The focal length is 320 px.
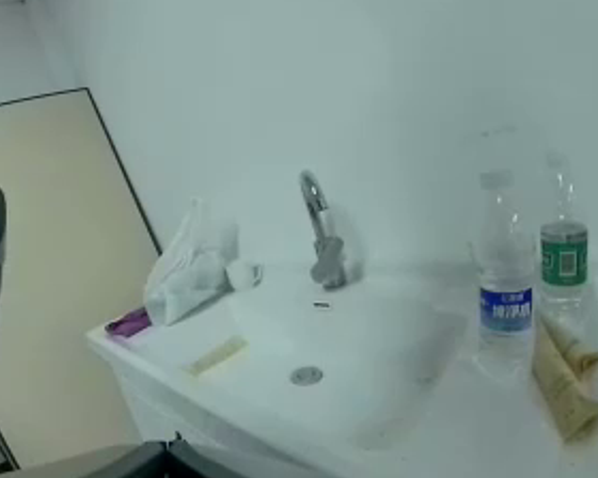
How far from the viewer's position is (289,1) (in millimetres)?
663

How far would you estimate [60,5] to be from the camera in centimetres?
117.0

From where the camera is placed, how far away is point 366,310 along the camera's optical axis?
66.6 centimetres

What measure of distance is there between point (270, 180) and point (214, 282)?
320 millimetres

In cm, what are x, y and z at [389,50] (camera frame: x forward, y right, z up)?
(59.9, 18.4, 34.6)

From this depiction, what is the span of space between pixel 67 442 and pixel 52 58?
190.4 cm

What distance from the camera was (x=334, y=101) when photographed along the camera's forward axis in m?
0.696

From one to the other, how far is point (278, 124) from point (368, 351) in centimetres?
54.7

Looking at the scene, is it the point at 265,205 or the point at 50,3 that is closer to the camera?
the point at 265,205

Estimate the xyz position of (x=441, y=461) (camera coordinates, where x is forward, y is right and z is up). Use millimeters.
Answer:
(278, 151, -202)

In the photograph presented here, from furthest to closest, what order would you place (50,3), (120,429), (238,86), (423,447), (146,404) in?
1. (50,3)
2. (120,429)
3. (238,86)
4. (146,404)
5. (423,447)

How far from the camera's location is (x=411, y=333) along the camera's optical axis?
0.602 meters

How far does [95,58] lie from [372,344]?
1517 millimetres

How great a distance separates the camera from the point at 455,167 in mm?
603

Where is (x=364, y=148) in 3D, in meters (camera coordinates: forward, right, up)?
(0.694, 0.137, 0.184)

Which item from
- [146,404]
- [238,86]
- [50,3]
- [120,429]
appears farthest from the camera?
[50,3]

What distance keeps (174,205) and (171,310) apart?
1.766ft

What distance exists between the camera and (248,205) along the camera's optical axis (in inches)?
36.76

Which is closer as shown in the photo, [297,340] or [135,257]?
[297,340]

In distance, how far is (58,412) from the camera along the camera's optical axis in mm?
832

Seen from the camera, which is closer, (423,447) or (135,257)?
(423,447)

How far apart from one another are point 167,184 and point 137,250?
33.5cm

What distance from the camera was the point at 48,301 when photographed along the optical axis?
3.002ft
